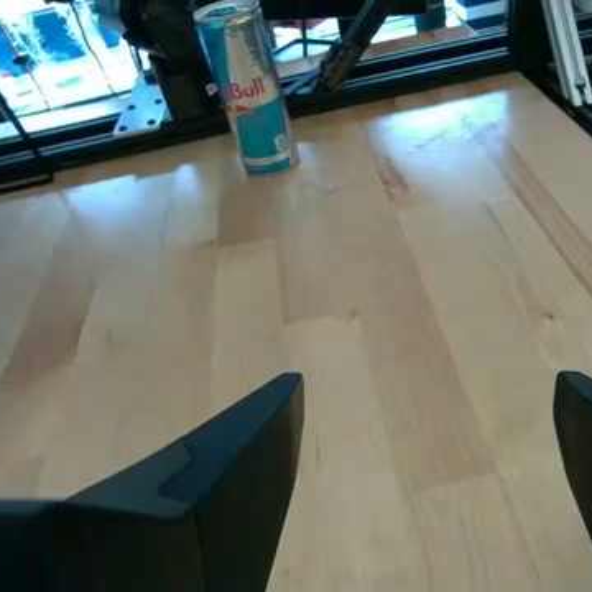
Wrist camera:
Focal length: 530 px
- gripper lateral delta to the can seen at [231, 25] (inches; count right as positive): -4.6
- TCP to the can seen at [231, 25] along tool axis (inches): 13.6
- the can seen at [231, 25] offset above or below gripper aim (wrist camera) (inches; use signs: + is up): 4.5
